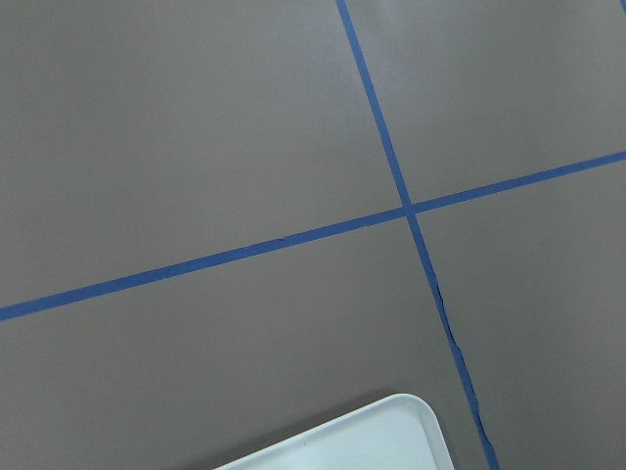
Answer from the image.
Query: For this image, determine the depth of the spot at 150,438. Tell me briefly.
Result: The depth is 14.3 in.
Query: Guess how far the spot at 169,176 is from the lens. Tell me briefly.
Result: Its depth is about 16.1 in.
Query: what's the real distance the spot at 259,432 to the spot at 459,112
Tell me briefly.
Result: It comes to 14.9 in.
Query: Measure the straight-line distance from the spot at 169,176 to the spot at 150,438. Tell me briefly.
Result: About 8.6 in.
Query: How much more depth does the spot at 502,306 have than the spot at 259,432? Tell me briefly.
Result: The spot at 502,306 is farther by 3.0 in.
